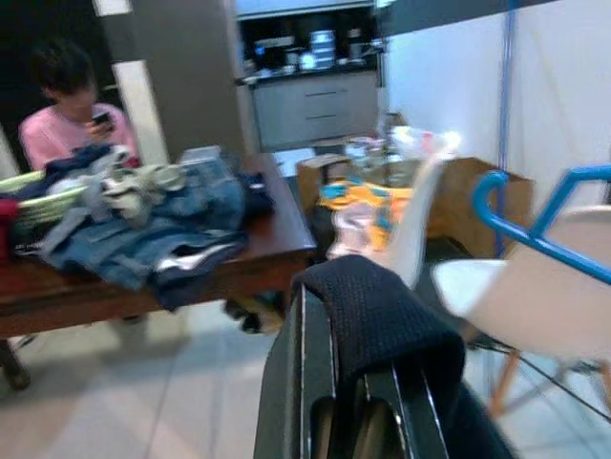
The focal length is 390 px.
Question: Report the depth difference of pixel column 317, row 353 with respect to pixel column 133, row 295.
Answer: -49.2 centimetres

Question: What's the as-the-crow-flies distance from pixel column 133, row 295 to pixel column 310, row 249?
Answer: 26.6 centimetres

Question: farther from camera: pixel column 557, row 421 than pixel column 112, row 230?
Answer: Yes

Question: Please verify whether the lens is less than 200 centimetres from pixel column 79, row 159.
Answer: Yes

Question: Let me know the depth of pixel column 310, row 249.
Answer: 56.4 centimetres

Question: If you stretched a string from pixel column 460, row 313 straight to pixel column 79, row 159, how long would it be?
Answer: 86.0 centimetres

